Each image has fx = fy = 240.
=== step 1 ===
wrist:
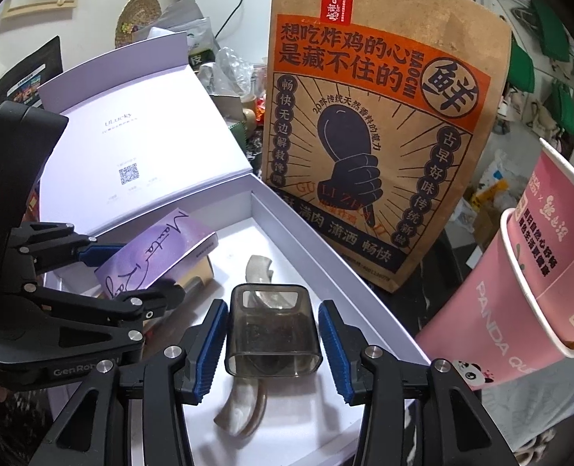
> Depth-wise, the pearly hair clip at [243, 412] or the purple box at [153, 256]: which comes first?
Going with the pearly hair clip.
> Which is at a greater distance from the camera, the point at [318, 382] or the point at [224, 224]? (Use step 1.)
It's the point at [224, 224].
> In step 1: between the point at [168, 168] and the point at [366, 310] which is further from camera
The point at [168, 168] is deeper.
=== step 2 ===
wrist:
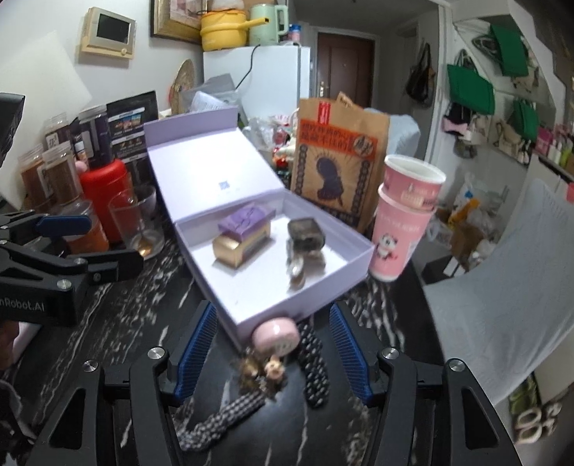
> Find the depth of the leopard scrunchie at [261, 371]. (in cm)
It's about 21.4 cm away.
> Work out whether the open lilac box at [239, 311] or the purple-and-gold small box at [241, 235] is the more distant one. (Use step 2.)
Farther: the purple-and-gold small box
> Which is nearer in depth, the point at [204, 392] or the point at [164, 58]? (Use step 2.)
The point at [204, 392], it seems.
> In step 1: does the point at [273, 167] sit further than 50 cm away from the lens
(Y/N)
N
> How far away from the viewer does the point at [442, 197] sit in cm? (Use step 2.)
Around 186.9 cm.
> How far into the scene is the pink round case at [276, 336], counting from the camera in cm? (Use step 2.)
Depth: 21.9 cm.
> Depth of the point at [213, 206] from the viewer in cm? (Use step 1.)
Roughly 21.8 cm.
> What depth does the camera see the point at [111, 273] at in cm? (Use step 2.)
Maybe 10.3 cm.
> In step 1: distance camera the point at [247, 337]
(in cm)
The point at [247, 337] sits about 9.7 cm away.
